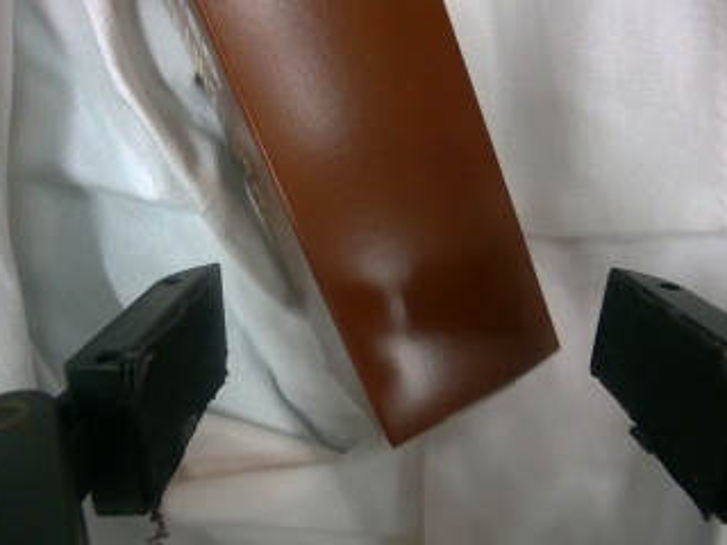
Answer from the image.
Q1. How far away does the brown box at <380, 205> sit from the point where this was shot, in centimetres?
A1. 10.2 centimetres

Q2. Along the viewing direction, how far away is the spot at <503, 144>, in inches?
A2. 6.0 inches

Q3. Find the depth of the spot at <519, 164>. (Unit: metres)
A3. 0.153 metres

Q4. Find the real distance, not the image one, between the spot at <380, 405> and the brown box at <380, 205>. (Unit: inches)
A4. 1.7 inches

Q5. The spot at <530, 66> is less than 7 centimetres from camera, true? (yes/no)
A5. no

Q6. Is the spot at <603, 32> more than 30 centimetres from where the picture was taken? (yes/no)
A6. no

